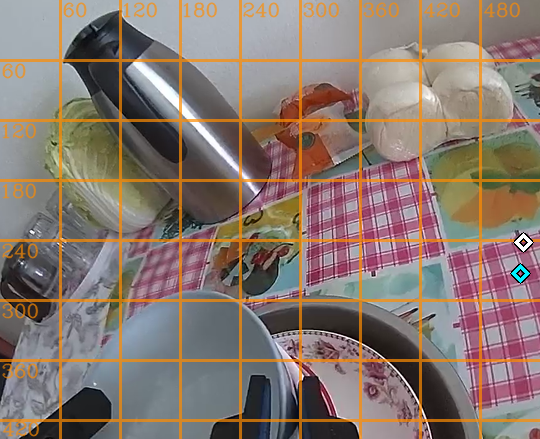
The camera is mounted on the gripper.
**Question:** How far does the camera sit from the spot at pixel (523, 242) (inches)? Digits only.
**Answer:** 9.7

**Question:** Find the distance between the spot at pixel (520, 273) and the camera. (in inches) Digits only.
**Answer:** 9.2

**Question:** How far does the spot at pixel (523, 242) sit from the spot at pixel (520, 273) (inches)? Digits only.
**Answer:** 1.1

